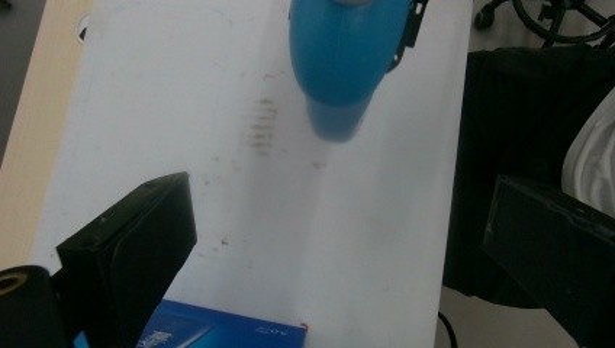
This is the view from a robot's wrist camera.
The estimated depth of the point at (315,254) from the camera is 0.371m.
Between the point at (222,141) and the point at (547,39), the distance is 1.029m.
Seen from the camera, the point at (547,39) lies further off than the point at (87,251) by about 0.862m.
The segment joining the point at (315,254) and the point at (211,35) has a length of 0.314m.
